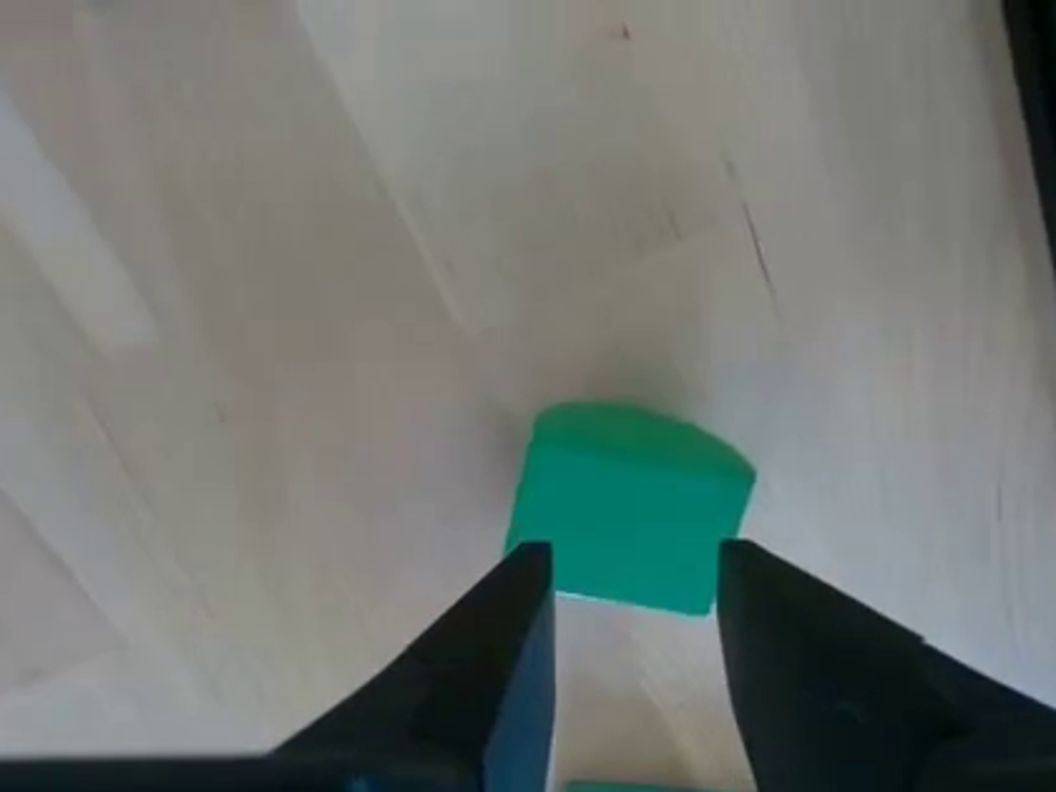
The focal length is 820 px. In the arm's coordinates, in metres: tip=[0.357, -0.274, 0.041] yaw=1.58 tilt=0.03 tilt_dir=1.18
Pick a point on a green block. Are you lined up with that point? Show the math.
Green block: pixel (637, 481)
Spot straight below the gripper: (612, 491)
Error right in the image ≈ 0.004 m
Error up in the image ≈ 0.002 m
Image right, in the arm's axes = (cos(yaw), sin(yaw)) = (cos(1.58), sin(1.58)) = (-0.009, 1.000)
Image up, in the arm's axes = (-sin(yaw), cos(yaw)) = (-1.000, -0.009)
Move = error right · image right + error up · image up = 0.004 · (-0.009, 1.000) + 0.002 · (-1.000, -0.009) = (-0.002, 0.004) m
New position = tip + move = (0.357, -0.274) + (-0.002, 0.004) = (0.355, -0.270) m
Length of the move = √((-0.002)² + 0.004²) = 0.004 m
Lined up (within 0.02 m)? 0.004 < 0.02, so yes
